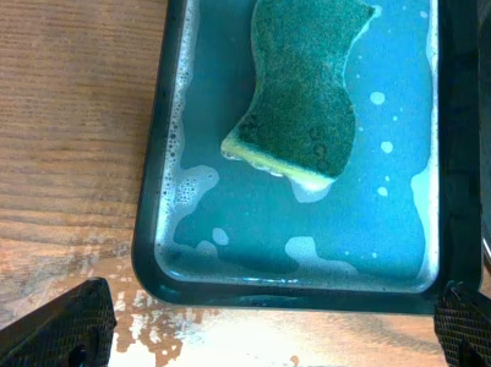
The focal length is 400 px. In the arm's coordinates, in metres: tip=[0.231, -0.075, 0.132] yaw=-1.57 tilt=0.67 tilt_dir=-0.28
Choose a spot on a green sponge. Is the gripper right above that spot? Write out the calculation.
Green sponge: at (290, 136)
Where the gripper would land: (223, 263)
Gap right in the picture ≈ 0.031 m
Gap up in the picture ≈ 0.068 m
Picture right, in the arm's axes = (cos(yaw), sin(yaw)) = (cos(-1.57), sin(-1.57)) = (0.001, -1.000)
Picture up, in the arm's axes = (-sin(yaw), cos(yaw)) = (1.000, 0.001)
Move = gap right × picture right + gap up × picture up = 0.031 × (0.001, -1.000) + 0.068 × (1.000, 0.001) = (0.068, -0.031) m
New position = tip + move = (0.231, -0.075) + (0.068, -0.031) = (0.299, -0.106) m
Length of the move = √(0.068² + (-0.031)²) = 0.075 m
Lined up (within 0.02 m)? 0.075 ≥ 0.02, so no
